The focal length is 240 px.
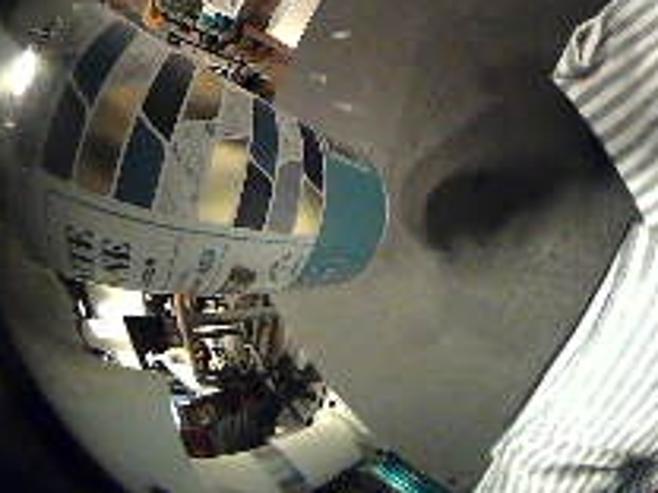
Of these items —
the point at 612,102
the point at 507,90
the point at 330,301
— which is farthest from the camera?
the point at 330,301

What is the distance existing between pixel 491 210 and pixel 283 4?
1.049 meters

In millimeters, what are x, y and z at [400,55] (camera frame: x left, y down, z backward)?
(-58, -177, -167)

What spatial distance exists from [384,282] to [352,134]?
0.480 feet

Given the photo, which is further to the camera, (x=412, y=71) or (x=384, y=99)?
(x=384, y=99)

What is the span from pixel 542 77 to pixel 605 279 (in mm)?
130

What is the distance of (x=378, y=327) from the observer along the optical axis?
8.43 inches

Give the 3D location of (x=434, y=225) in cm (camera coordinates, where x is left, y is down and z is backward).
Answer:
(-7.4, -1.2, -16.0)

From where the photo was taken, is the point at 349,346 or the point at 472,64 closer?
the point at 472,64

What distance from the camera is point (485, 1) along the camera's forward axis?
0.090 metres

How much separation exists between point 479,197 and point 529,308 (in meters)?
0.078

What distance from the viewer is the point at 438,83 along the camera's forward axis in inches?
5.56

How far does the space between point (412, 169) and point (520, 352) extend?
152mm

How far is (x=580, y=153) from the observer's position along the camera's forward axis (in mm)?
75

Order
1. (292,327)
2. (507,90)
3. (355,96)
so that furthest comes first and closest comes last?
1. (292,327)
2. (355,96)
3. (507,90)

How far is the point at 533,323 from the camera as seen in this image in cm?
11.3

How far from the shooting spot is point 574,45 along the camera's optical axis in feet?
0.142

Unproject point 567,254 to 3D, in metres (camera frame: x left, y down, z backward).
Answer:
(-0.126, 0.017, -0.092)

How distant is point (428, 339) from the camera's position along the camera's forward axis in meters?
0.174

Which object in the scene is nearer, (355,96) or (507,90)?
(507,90)

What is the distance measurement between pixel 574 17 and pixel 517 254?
0.557 feet

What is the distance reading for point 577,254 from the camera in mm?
88

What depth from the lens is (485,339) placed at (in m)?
0.139
